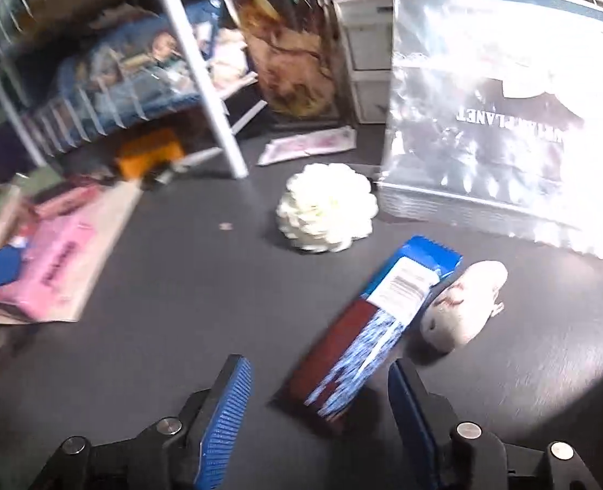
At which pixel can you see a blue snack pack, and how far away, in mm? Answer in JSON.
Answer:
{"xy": [370, 328], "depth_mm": 139}

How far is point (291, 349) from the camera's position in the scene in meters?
0.158

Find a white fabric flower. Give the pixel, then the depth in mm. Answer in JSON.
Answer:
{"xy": [327, 214], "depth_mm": 181}

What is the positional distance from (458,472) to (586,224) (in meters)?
0.179

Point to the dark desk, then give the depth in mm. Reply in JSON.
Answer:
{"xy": [186, 322], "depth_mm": 188}

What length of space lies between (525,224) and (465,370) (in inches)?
3.97

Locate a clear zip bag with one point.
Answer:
[533,143]

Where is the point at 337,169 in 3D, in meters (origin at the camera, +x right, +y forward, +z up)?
(0.022, 0.200, 0.046)

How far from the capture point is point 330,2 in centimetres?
23.5

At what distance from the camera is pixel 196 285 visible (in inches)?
8.17

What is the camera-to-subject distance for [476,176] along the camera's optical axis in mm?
182

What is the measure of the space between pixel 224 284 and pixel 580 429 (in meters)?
0.208

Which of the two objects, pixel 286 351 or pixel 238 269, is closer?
pixel 286 351

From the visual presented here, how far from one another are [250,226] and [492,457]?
20.6cm

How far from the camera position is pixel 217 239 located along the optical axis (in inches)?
9.25

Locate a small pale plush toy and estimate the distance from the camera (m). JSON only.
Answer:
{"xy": [463, 312], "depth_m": 0.120}

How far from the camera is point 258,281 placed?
0.643 feet

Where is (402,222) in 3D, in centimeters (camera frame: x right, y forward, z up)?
(6.2, 19.9, 1.4)

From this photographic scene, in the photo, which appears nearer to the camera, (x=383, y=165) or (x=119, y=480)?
(x=119, y=480)

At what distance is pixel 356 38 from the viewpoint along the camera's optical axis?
24.5 cm

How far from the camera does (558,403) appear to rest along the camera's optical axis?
10.0cm
